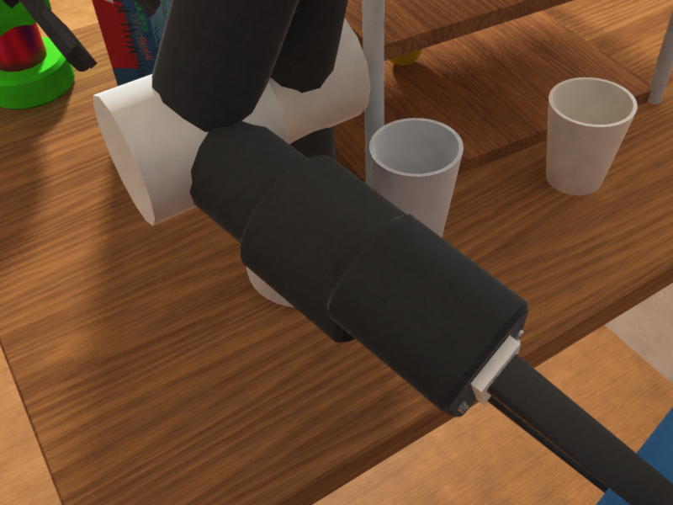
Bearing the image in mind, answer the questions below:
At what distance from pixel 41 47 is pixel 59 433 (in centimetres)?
43.8

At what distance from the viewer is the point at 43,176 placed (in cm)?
68.8

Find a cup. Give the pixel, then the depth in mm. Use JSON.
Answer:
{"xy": [417, 156], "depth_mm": 588}

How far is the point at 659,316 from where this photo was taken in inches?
47.04

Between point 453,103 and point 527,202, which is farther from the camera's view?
point 453,103

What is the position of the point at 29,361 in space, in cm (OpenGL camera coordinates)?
(-22.4, -8.0, -54.1)

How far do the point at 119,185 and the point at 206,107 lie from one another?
344mm

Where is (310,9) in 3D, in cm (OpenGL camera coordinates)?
(-1.4, 12.5, -38.0)

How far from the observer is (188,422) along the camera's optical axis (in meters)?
0.500

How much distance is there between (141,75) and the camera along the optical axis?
0.752 meters

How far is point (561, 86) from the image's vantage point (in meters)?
0.614

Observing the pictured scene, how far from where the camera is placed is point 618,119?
0.616 meters

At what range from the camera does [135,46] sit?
728 millimetres

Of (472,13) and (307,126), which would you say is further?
(472,13)

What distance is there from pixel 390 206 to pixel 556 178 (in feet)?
1.081

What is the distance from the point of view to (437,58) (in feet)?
2.534

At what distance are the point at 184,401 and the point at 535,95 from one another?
445mm

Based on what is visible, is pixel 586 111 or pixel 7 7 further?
pixel 7 7
